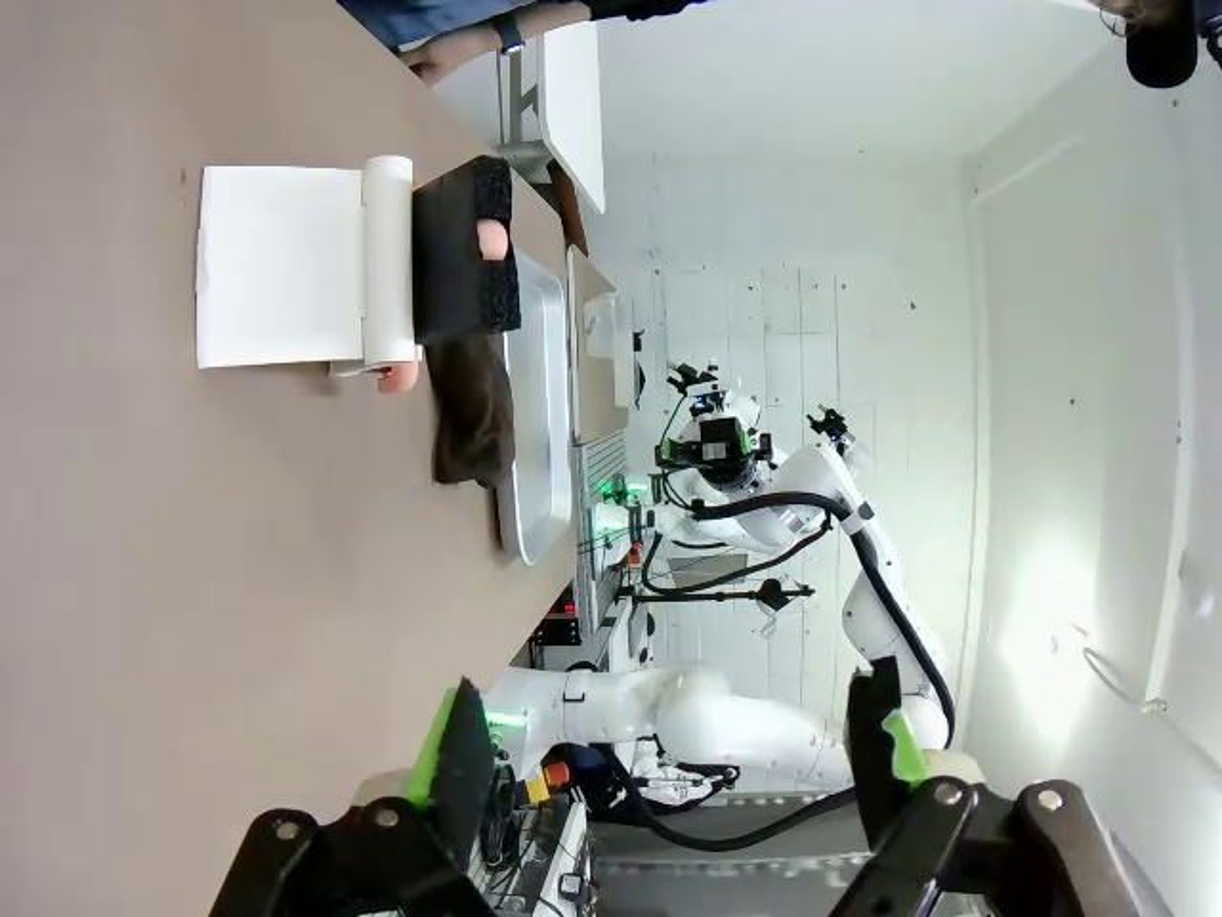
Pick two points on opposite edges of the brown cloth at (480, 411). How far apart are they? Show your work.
True size: about 6.9 cm
Opposite edges: (439, 414), (513, 409)
Apparent size = sqrt((513 - 439)^2 + (414 - 409)^2) = 74 px
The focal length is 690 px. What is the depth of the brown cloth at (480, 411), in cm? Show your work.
Depth = focal length * true size / apparent size = 690 * 6.9 / 74 = 64.3 cm
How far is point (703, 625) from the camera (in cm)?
376.7
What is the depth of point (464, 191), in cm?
29.6
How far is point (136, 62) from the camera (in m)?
0.219
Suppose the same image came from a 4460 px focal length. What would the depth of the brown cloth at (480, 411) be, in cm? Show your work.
Depth = focal length * true size / apparent size = 4460 * 6.9 / 74 = 415.9 cm
